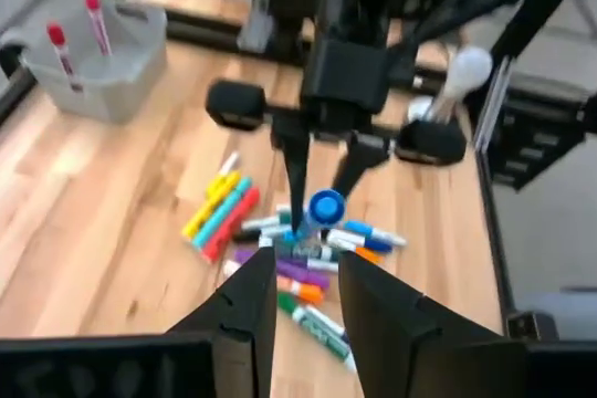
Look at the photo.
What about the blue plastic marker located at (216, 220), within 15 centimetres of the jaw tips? no
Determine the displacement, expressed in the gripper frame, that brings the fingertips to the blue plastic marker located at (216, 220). left 9.2 centimetres; down 12.2 centimetres; forward 32.3 centimetres
